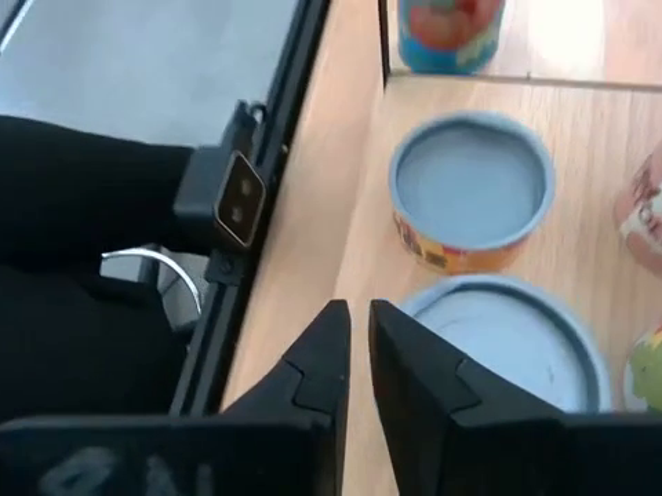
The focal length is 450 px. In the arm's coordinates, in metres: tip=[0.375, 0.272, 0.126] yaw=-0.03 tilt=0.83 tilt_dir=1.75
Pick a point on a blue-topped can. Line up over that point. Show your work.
Blue-topped can: pixel (505, 360)
Where the gripper would land: (394, 378)
Gap right in the image: about 0.036 m
Gap up in the image: about -0.004 m
Image right, in the arm's axes = (cos(yaw), sin(yaw)) = (cos(-0.03), sin(-0.03)) = (1.000, -0.030)
Image up, in the arm's axes = (-sin(yaw), cos(yaw)) = (0.030, 1.000)
Move = gap right * image right + gap up * image up = 0.036 * (1.000, -0.030) + (-0.004) * (0.030, 1.000) = (0.036, -0.005) m
Target = tip + move = (0.375, 0.272) + (0.036, -0.005) = (0.411, 0.267) m
Distance to move = sqrt(0.036^2 + (-0.005)^2) = 0.036 m
Lined up already (within 0.02 m)? 0.036 >= 0.02, so no
